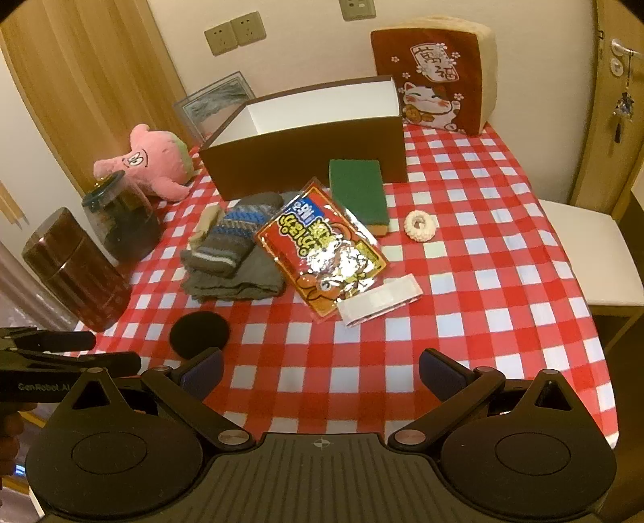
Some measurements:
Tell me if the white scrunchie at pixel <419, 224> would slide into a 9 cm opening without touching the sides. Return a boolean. True
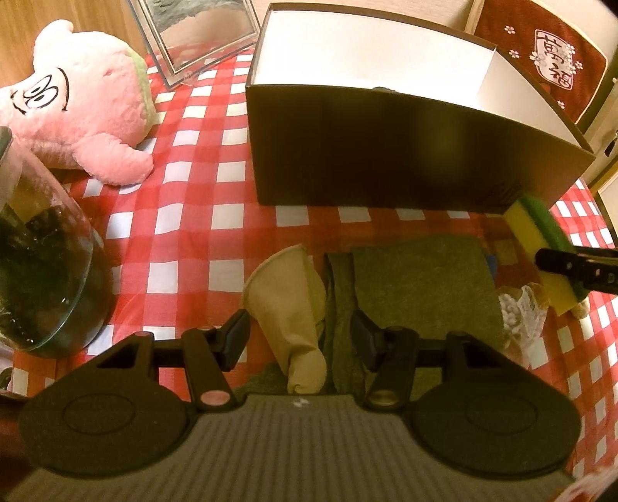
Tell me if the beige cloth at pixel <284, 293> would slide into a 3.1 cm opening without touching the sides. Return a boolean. False
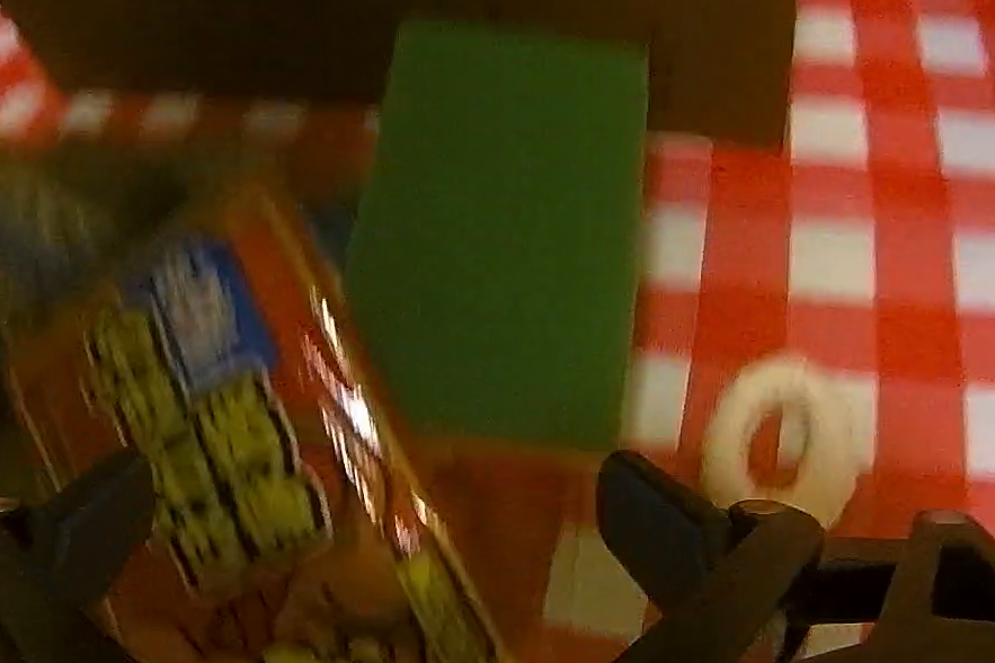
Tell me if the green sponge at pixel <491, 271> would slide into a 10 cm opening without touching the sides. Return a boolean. True
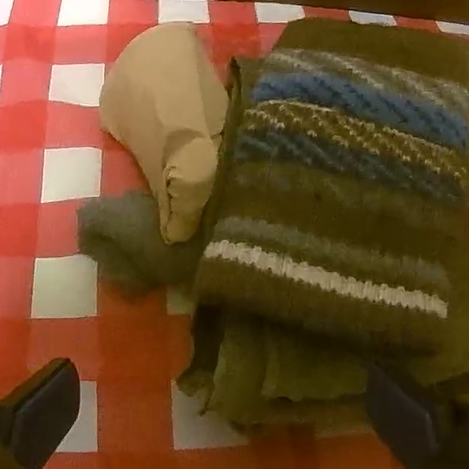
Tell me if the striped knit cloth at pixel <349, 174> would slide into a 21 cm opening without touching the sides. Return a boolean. True
